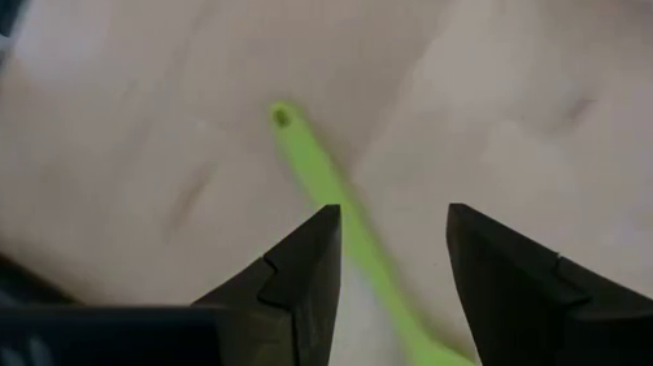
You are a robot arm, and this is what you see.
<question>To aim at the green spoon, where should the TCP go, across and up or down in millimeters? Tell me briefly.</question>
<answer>29 millimeters to the right and 110 millimeters down, then it's aligned.</answer>
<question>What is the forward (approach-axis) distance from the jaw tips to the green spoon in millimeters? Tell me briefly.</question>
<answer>Approximately 56 millimeters.</answer>
